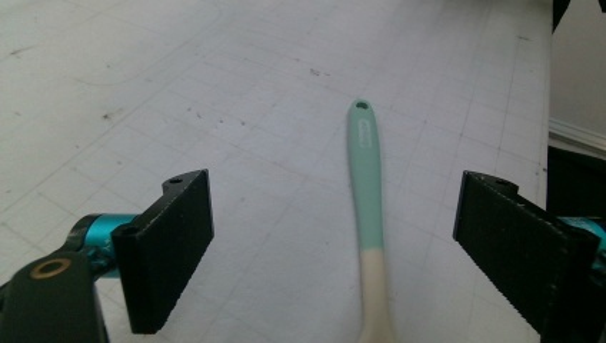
the green handle width = 17 mm
lens-to-green handle distance = 190 mm
